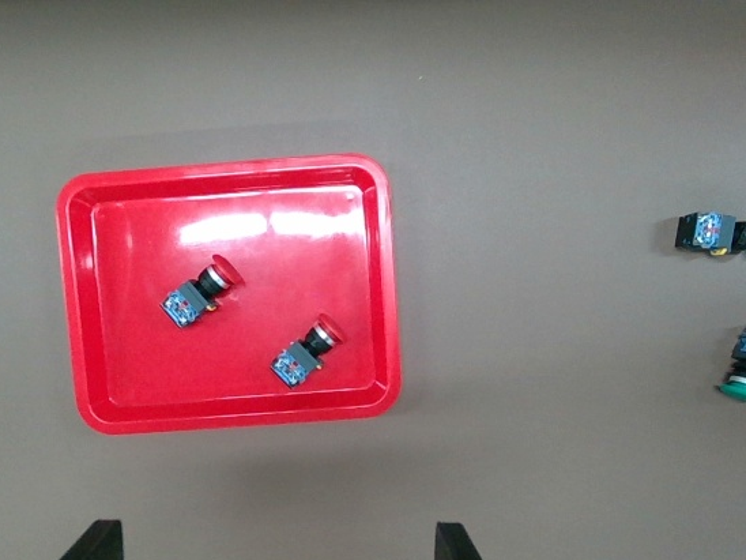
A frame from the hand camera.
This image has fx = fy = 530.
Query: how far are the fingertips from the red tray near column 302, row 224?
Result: about 42.0 cm
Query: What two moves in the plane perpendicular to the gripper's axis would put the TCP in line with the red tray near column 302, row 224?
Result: left 0.3 cm, up 14.0 cm
